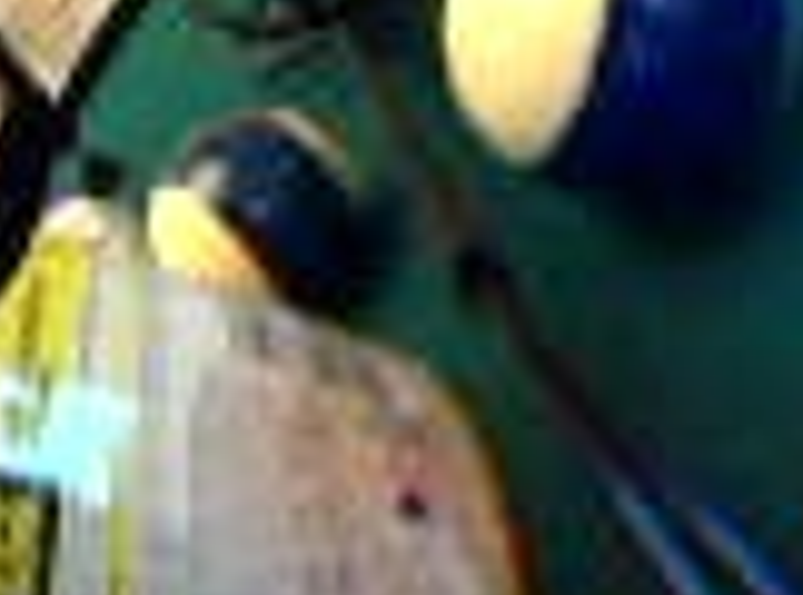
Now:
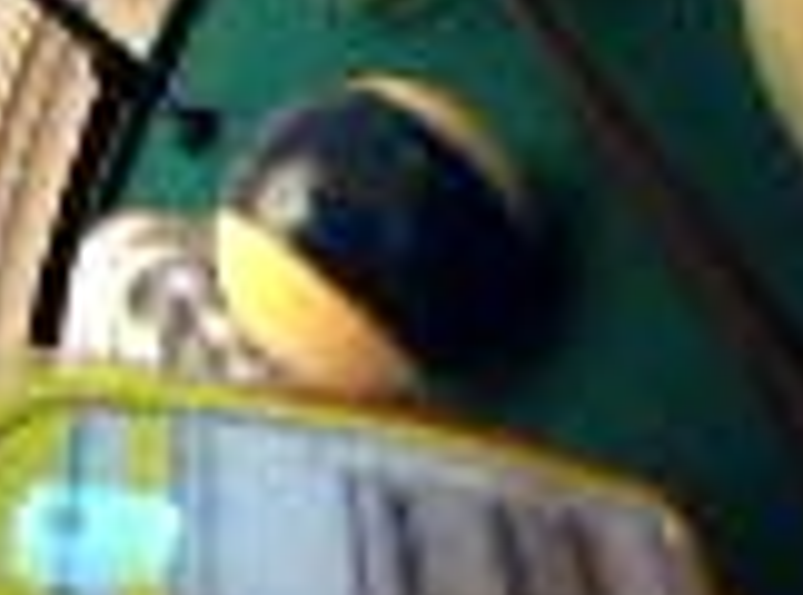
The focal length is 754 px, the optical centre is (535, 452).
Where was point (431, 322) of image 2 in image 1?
[293, 272]
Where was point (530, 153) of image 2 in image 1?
[371, 176]
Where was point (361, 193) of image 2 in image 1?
[255, 182]
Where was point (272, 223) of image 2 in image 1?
[196, 188]
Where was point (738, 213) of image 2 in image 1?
[488, 197]
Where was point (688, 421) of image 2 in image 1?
[452, 325]
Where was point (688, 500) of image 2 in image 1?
[449, 371]
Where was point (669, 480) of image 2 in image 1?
[438, 362]
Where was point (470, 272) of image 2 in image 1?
[319, 234]
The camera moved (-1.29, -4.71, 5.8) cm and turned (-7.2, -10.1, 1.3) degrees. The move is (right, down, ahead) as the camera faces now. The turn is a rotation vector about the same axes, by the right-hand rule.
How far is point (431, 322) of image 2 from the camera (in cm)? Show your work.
In image 1: (293, 272)
Lens distortion: too large to triangulate
Estimated depth ~ 12.1 cm
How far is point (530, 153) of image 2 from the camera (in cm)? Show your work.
In image 1: (371, 176)
Lens distortion: too large to triangulate
Estimated depth ~ 15.4 cm
